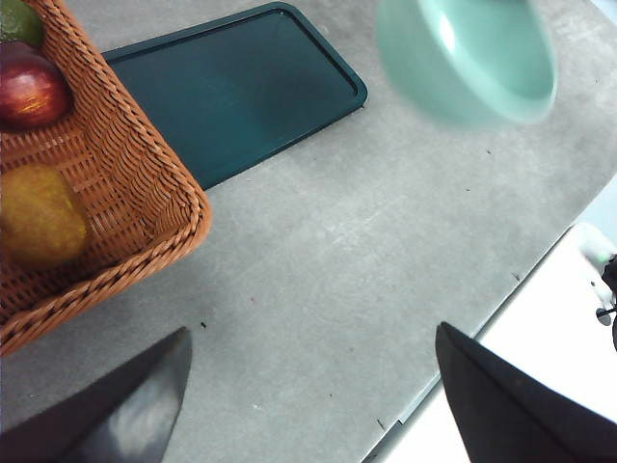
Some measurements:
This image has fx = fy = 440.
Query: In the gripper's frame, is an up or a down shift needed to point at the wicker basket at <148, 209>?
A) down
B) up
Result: A)
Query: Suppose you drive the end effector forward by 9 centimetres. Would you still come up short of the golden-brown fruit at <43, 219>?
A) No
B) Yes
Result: B)
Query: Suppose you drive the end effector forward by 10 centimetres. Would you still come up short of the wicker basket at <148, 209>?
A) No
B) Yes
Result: B)
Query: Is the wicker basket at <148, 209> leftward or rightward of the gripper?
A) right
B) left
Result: B)
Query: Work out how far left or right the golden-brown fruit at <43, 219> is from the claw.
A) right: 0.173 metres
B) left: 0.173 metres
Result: B)
